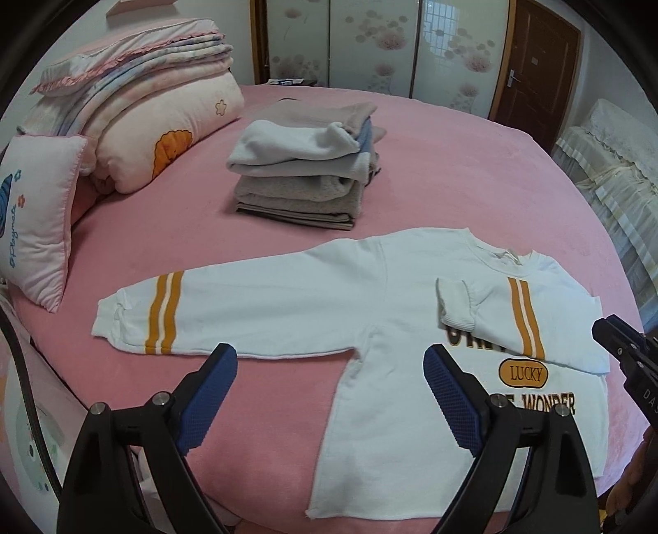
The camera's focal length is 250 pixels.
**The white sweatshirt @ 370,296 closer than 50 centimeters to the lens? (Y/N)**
Y.

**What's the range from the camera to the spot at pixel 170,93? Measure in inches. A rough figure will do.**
18 inches.

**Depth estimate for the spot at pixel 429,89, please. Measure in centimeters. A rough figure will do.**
150 centimeters.

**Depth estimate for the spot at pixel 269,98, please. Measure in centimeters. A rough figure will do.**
107 centimeters.

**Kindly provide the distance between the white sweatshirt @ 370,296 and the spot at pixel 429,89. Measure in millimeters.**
2099 millimeters.

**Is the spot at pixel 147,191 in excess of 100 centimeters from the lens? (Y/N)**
N.

